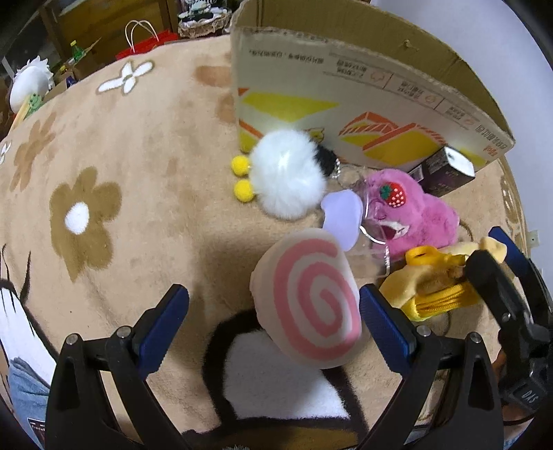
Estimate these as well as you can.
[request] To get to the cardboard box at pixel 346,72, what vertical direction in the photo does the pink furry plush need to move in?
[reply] Up.
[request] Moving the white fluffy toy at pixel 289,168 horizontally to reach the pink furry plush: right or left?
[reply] Right.
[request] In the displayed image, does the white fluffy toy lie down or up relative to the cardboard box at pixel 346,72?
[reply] Down.
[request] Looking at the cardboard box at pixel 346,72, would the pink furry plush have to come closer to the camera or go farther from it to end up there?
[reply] Closer.
